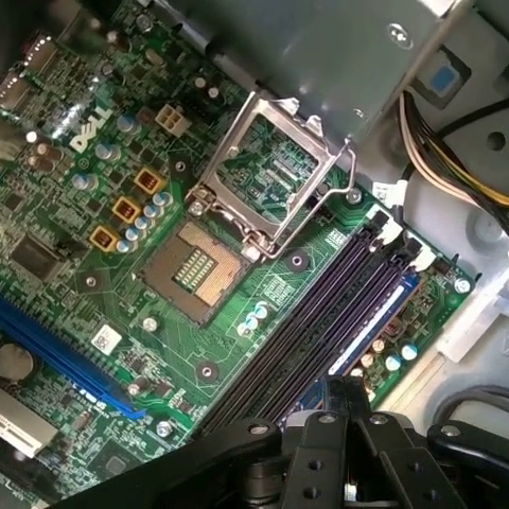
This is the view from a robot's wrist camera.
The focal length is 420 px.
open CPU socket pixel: [203, 270]
